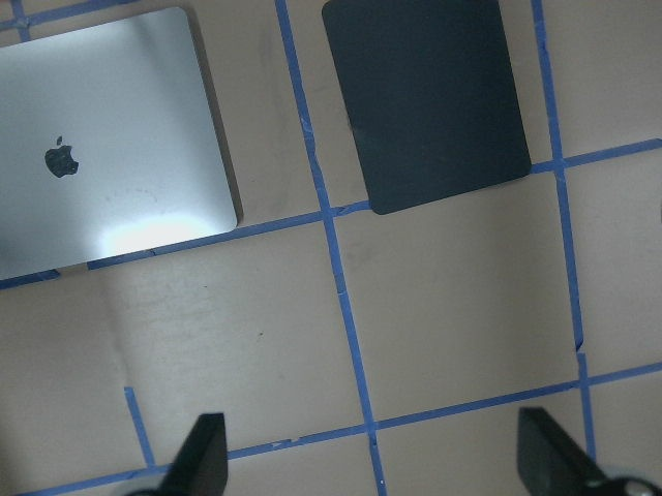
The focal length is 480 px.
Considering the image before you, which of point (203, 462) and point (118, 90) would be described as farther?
point (118, 90)

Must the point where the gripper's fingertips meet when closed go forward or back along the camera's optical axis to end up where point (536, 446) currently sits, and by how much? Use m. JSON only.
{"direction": "back", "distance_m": 0.029}

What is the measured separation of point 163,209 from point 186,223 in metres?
0.026

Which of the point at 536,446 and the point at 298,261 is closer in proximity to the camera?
the point at 536,446

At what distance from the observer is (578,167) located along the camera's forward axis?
0.475 m

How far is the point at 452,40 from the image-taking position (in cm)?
44.6

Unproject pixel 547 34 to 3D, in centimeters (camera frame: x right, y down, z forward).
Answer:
(20.2, -20.2, 44.8)

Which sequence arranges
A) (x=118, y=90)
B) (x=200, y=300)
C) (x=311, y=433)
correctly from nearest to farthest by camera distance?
1. (x=118, y=90)
2. (x=200, y=300)
3. (x=311, y=433)

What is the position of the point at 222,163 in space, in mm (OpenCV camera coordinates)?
(-106, -83, 464)

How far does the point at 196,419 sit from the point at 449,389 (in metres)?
0.275

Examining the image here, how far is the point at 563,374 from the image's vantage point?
518mm

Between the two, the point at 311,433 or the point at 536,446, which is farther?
the point at 311,433

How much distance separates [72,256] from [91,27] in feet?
0.711

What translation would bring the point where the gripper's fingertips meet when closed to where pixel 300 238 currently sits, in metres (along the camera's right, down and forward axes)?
(-0.044, -0.069, 0.321)

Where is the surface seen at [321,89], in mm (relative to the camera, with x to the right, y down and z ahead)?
(-11, -152, 454)

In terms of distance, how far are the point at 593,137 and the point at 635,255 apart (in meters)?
0.132

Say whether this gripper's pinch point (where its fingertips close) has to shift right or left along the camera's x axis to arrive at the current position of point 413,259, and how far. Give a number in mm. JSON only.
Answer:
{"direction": "right", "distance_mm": 70}

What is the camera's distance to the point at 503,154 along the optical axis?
467 mm

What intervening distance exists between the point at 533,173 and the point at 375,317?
213 millimetres

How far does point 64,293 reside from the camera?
485 mm

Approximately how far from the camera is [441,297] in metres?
0.498

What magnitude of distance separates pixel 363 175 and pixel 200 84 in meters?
0.175

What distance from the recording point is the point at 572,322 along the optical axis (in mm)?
507

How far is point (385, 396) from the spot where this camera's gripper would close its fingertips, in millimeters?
374

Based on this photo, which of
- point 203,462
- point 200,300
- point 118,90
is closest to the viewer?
point 203,462

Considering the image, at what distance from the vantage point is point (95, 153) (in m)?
0.456

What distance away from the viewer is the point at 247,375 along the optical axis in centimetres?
50.9
